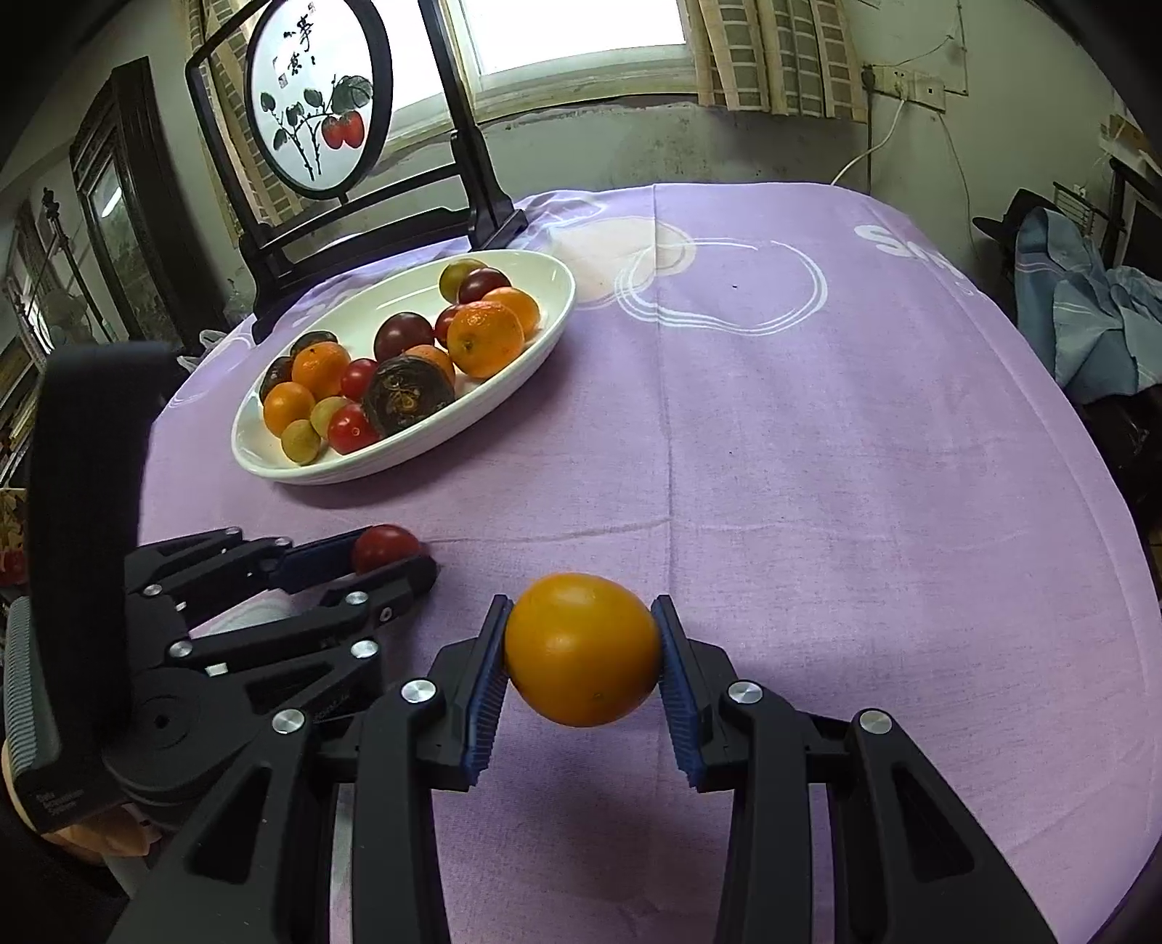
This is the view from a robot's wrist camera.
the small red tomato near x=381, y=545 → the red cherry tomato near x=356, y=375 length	129 millimetres.
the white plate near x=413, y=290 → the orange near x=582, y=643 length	362 millimetres.
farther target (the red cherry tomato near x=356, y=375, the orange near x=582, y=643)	The red cherry tomato.
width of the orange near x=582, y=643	37 millimetres.
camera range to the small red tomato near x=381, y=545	169 millimetres.
